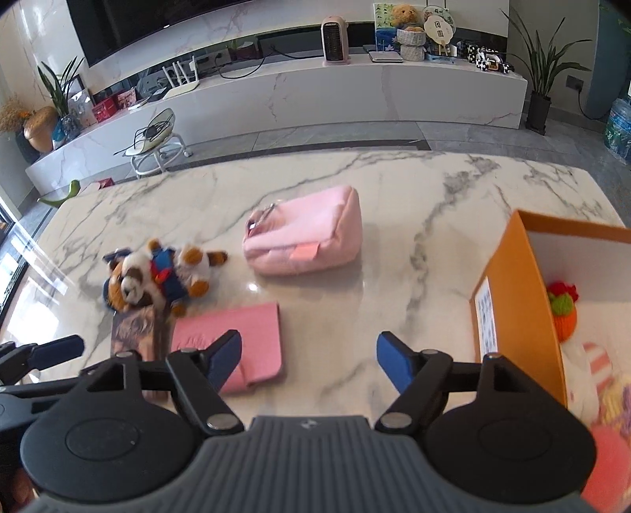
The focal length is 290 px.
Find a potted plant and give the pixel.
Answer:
(540, 79)

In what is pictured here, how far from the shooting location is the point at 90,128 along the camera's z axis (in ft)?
4.446

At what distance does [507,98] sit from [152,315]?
65.70 inches

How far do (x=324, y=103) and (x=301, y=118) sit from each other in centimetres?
13.8

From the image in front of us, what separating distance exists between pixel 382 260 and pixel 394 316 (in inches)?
2.52

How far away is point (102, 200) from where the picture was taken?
47.6 cm

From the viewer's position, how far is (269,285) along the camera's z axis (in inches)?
11.56

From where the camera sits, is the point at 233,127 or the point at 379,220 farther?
the point at 233,127

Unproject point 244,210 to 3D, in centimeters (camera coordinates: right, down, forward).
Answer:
(-8.7, -7.2, 37.4)

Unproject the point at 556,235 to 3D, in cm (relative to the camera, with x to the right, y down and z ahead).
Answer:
(18.0, -2.2, 16.0)

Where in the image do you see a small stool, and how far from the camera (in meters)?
[157, 150], 1.194 meters

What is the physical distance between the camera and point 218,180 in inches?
16.86

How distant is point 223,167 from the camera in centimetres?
45.1

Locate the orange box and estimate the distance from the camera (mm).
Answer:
[517,299], 151 mm

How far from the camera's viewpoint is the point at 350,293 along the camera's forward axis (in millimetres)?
276

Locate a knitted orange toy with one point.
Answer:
(564, 311)

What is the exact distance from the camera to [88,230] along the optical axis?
42.2 centimetres

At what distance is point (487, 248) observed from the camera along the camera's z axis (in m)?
0.283

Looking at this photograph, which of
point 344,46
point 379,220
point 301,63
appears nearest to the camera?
point 379,220

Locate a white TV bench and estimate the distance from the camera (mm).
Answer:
(315, 91), 1195 mm

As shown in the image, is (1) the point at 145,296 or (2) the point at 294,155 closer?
(1) the point at 145,296

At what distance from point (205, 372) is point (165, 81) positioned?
180.6 centimetres
